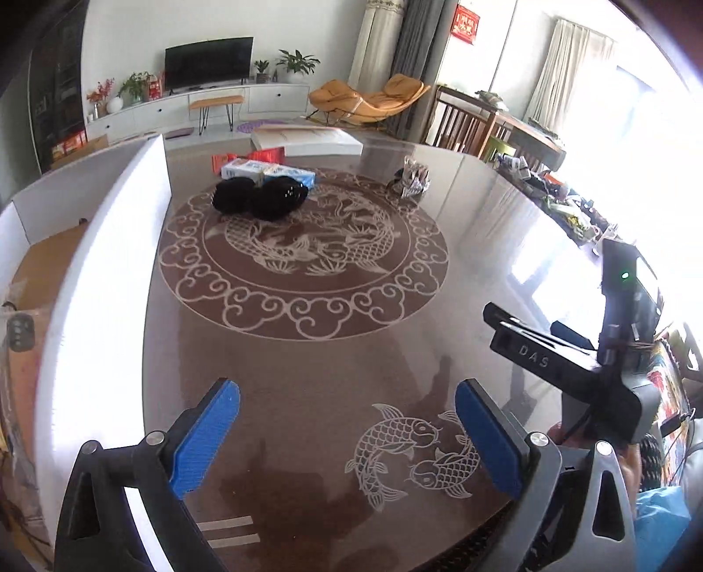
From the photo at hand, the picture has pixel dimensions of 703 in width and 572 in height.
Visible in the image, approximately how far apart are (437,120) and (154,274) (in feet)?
8.686

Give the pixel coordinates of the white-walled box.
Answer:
(110, 247)

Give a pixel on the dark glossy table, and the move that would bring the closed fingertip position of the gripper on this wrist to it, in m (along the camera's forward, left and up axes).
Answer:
(308,357), offset (0.077, 0.028, -0.006)

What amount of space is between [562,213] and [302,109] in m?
2.631

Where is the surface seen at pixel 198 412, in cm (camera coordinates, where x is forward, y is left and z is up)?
(8.1, 5.2, -3.8)

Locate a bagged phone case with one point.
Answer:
(20,335)

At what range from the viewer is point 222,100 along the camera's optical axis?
1711 millimetres

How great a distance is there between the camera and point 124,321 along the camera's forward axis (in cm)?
15.0

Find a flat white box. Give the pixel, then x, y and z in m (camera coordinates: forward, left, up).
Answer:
(308, 141), at (0.447, 0.068, 0.311)

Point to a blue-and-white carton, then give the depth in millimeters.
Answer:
(268,170), 345 millimeters

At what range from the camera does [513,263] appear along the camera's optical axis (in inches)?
13.90

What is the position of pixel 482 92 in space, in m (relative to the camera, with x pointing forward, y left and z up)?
(1.656, -1.261, 1.936)

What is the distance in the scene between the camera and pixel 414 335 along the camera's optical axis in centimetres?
23.9

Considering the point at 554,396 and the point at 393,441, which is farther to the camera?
the point at 554,396

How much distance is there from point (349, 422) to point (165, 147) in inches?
98.81

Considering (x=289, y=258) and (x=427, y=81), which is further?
(x=427, y=81)

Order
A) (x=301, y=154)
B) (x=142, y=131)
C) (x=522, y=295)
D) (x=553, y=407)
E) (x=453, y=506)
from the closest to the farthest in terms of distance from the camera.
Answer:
(x=453, y=506)
(x=553, y=407)
(x=522, y=295)
(x=301, y=154)
(x=142, y=131)

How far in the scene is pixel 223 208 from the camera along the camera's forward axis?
0.288m

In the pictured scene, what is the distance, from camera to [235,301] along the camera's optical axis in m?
0.227

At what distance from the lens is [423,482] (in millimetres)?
158

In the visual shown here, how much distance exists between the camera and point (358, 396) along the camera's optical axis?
0.636ft

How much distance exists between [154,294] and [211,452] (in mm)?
201
